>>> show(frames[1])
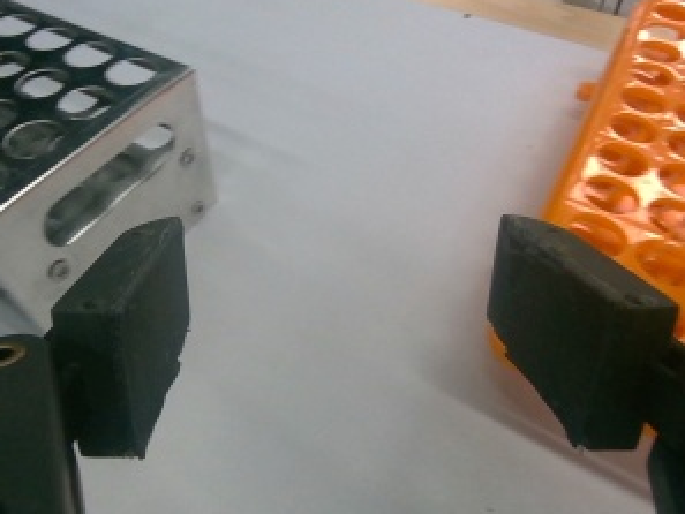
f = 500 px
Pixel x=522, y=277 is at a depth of 9.6 cm.
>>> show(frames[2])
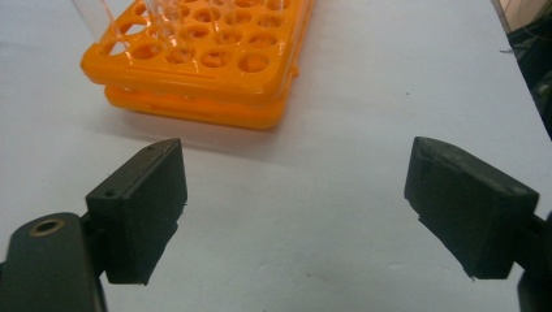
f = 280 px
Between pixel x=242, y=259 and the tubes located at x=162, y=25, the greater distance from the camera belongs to the tubes located at x=162, y=25.
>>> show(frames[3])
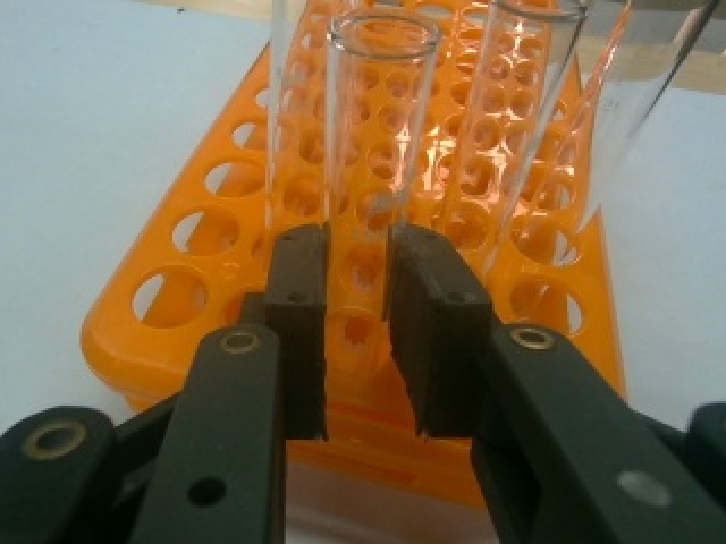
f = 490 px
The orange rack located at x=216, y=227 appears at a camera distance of 13.3 cm.
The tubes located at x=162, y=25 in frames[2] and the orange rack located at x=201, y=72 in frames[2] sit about 5.1 cm from each other.
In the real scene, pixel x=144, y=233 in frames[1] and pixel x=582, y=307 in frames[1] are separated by 7.6 cm, point to point.
